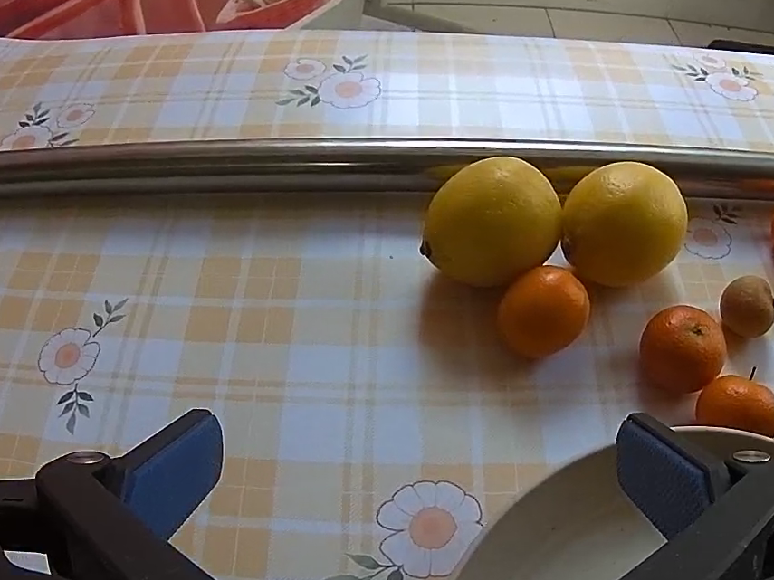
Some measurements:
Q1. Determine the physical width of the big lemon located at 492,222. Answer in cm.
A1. My estimate is 6.1 cm.

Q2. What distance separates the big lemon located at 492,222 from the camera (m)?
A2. 0.284 m or so.

